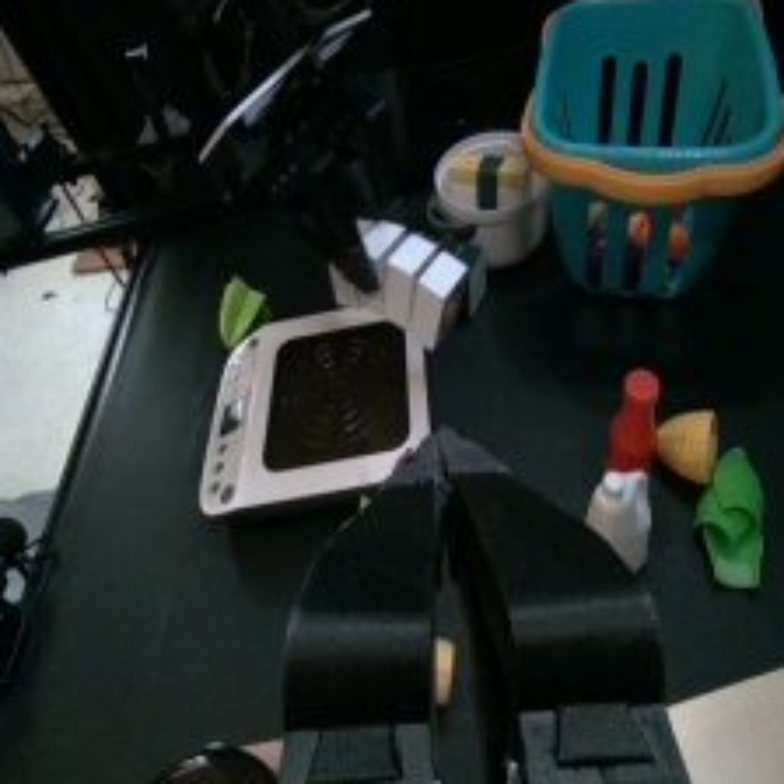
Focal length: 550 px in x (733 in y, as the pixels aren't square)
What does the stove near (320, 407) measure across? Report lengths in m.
About 0.166 m.
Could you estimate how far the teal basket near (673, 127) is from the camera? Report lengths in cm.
Looks like 55.5 cm.
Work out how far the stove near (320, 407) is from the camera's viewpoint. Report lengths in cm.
It's roughly 40.2 cm from the lens.
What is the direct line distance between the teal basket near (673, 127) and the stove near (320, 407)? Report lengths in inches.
Approximately 16.6 in.
